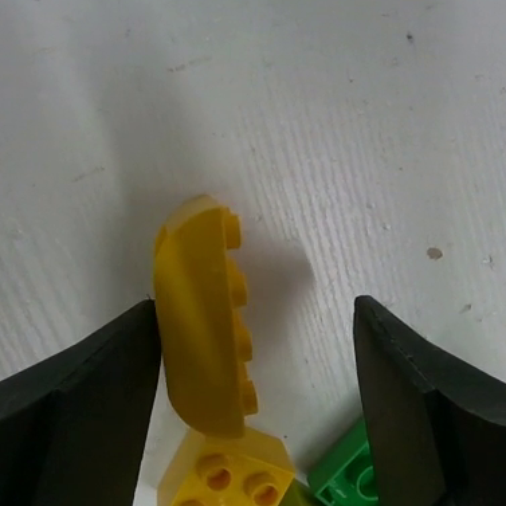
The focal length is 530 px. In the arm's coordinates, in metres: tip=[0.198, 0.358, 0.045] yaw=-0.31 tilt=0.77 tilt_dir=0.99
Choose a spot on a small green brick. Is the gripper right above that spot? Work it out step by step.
Small green brick: at (352, 479)
Where the gripper would land: (245, 295)
Offset right in the image ≈ 0.033 m
Offset up in the image ≈ -0.063 m
Image right, in the arm's axes = (cos(yaw), sin(yaw)) = (cos(-0.31), sin(-0.31)) = (0.952, -0.305)
Image up, in the arm's axes = (-sin(yaw), cos(yaw)) = (0.305, 0.952)
Move = offset right · image right + offset up · image up = 0.033 · (0.952, -0.305) + (-0.063) · (0.305, 0.952) = (0.012, -0.070) m
Goal = tip + move = (0.198, 0.358) + (0.012, -0.070) = (0.210, 0.288) m
Length of the move = √(0.012² + (-0.070)²) = 0.071 m
Lined up (within 0.02 m)? 0.071 ≥ 0.02, so no
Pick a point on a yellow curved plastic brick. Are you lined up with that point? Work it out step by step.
Yellow curved plastic brick: at (206, 334)
Where the gripper would land: (245, 295)
Offset right in the image ≈ -0.016 m
Offset up in the image ≈ -0.002 m
Image right, in the arm's axes = (cos(yaw), sin(yaw)) = (cos(-0.31), sin(-0.31)) = (0.952, -0.305)
Image up, in the arm's axes = (-sin(yaw), cos(yaw)) = (0.305, 0.952)
Move = offset right · image right + offset up · image up = -0.016 · (0.952, -0.305) + (-0.002) · (0.305, 0.952) = (-0.016, 0.003) m
Goal = tip + move = (0.198, 0.358) + (-0.016, 0.003) = (0.182, 0.361) m
Length of the move = √((-0.016)² + 0.003²) = 0.016 m
Lined up (within 0.02 m)? 0.016 < 0.02, so yes
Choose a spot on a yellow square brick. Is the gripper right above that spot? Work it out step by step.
Yellow square brick: at (224, 486)
Where the gripper would land: (245, 295)
Offset right in the image ≈ -0.010 m
Offset up in the image ≈ -0.053 m
Image right, in the arm's axes = (cos(yaw), sin(yaw)) = (cos(-0.31), sin(-0.31)) = (0.952, -0.305)
Image up, in the arm's axes = (-sin(yaw), cos(yaw)) = (0.305, 0.952)
Move = offset right · image right + offset up · image up = -0.010 · (0.952, -0.305) + (-0.053) · (0.305, 0.952) = (-0.026, -0.047) m
Goal = tip + move = (0.198, 0.358) + (-0.026, -0.047) = (0.172, 0.311) m
Length of the move = √((-0.026)² + (-0.047)²) = 0.054 m
Lined up (within 0.02 m)? 0.054 ≥ 0.02, so no
